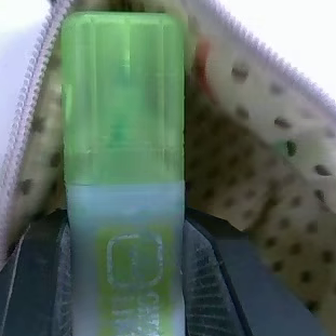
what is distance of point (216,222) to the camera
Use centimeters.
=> ~8.6 cm
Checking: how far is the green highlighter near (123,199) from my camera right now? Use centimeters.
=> ~8.5 cm
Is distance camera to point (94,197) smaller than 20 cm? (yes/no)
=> yes
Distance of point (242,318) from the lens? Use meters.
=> ~0.062 m
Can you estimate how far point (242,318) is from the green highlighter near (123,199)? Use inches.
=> ~1.3 in
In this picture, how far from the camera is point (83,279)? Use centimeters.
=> ~8.5 cm
